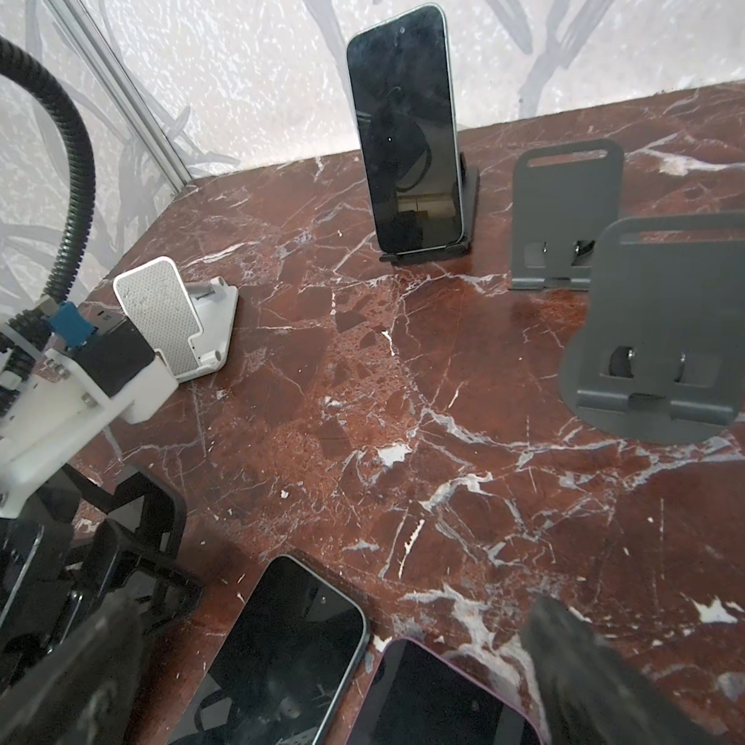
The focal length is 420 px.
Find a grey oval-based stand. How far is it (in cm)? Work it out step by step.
Position in the image: (655, 361)
Edge pixels: (636, 438), (697, 214)
Size in pixels = √((697 - 636)² + (438 - 214)²) = 232 px
Real size ≈ 10.9 cm
Distance from the camera = focal length · real size / size in pixels = 420 · 10.9 / 232 = 19.7 cm
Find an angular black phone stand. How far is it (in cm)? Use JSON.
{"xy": [564, 177], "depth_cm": 25.2}
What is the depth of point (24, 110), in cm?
59.9
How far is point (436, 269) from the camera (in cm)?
35.2
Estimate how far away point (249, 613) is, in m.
0.24
